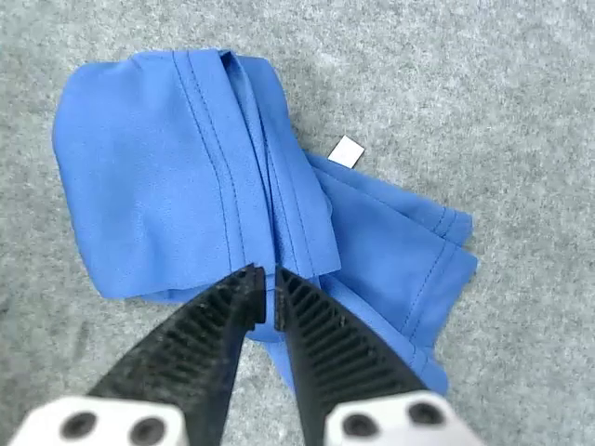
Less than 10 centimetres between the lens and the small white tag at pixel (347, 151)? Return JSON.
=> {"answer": false}
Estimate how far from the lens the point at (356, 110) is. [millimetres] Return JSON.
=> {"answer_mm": 235}
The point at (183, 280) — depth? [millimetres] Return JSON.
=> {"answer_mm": 192}
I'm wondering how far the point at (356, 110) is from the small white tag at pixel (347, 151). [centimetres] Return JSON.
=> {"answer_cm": 2.4}
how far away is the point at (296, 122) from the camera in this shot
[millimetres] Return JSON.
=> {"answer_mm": 233}
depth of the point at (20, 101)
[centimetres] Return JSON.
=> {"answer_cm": 22.9}
